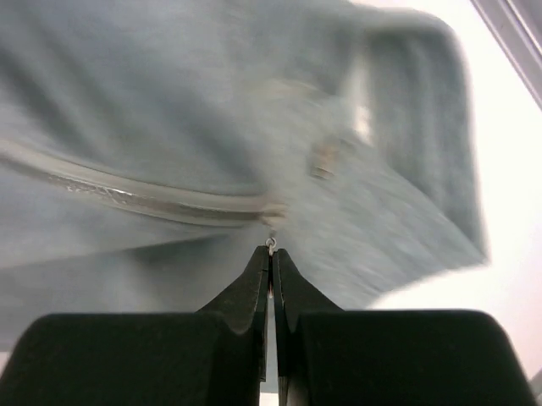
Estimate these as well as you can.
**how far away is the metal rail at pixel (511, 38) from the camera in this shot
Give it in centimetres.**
30.1

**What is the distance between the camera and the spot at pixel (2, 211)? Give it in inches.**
8.3

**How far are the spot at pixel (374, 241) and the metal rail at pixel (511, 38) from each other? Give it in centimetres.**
23.3

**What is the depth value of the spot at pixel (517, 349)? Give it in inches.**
12.0

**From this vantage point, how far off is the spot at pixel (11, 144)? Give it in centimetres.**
20.8

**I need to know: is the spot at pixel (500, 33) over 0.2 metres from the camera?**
yes

